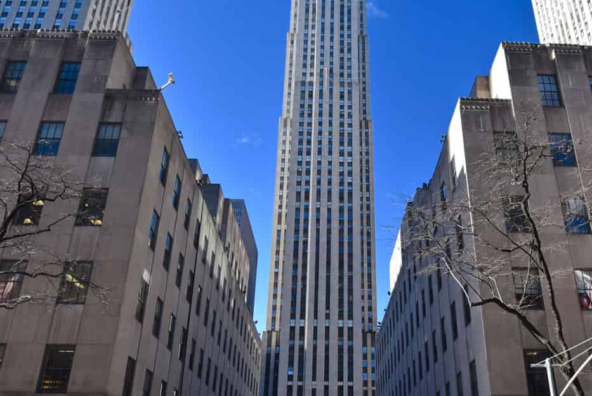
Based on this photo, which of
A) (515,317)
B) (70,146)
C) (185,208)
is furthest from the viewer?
(185,208)

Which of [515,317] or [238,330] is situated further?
[238,330]

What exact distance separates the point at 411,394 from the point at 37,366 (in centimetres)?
3228

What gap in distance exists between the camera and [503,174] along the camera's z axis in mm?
30927

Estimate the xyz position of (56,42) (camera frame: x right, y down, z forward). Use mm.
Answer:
(-15404, -10039, 37982)

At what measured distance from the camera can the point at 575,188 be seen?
30832 mm

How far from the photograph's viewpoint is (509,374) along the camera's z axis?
26.4 metres

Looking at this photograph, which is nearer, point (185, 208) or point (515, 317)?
point (515, 317)

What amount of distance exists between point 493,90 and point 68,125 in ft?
90.6

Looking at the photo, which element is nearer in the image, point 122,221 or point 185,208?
point 122,221

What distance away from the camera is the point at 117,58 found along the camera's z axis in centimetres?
3779

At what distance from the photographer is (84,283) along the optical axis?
2410 centimetres

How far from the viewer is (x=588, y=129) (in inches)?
1288

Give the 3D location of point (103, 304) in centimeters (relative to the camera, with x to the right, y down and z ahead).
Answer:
(-986, 560, 2941)

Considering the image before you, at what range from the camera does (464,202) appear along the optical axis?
26.6 meters

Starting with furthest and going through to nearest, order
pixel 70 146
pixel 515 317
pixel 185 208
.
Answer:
pixel 185 208
pixel 70 146
pixel 515 317

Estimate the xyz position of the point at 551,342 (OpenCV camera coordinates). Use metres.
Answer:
(13.15, 7.41, 26.75)

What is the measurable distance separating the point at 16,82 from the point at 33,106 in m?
2.58

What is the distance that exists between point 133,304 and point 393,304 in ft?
123

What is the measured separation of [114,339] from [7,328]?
5.56 m

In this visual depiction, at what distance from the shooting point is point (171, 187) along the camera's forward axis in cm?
3784

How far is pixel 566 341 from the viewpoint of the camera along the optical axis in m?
26.7

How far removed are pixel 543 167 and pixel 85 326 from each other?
2680 cm
